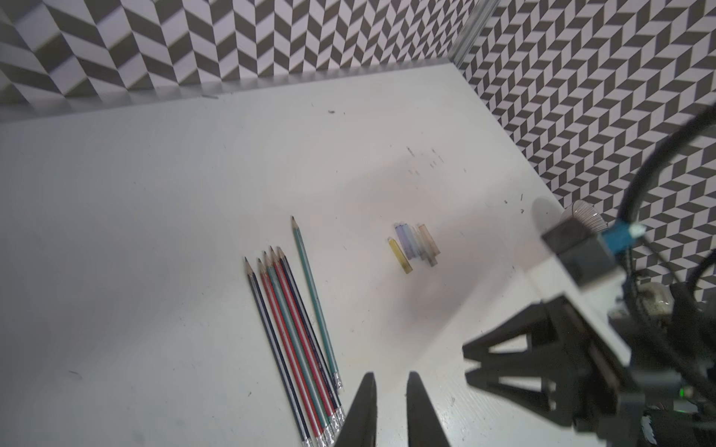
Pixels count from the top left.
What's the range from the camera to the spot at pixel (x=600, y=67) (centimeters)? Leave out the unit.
49.8

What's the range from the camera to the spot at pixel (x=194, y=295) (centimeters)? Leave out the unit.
23.3

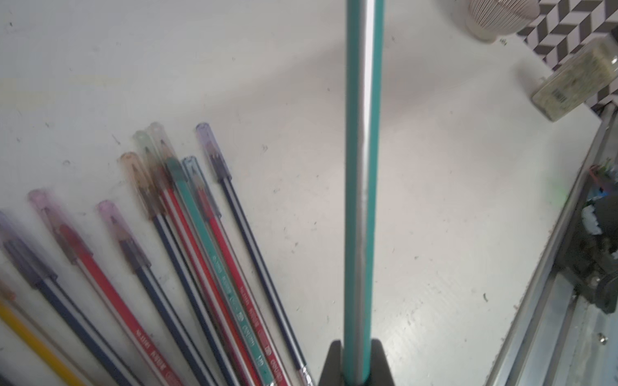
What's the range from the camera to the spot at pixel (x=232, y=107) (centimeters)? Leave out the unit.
25.2

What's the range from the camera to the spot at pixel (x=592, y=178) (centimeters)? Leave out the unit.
32.7

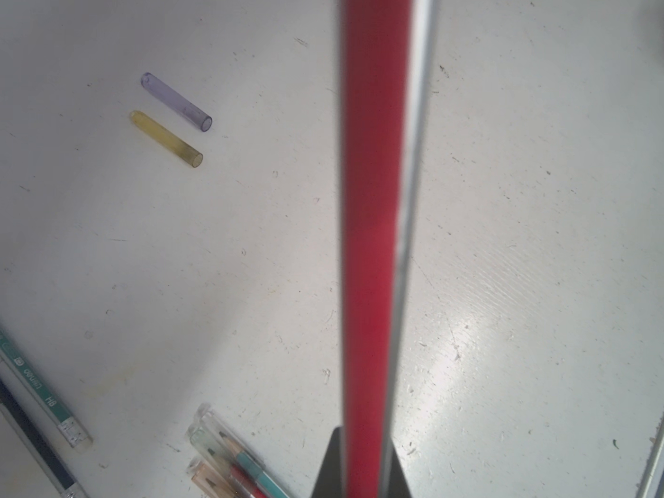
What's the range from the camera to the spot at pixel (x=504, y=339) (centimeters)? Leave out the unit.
22.7

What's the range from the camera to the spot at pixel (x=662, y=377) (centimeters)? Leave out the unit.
23.8

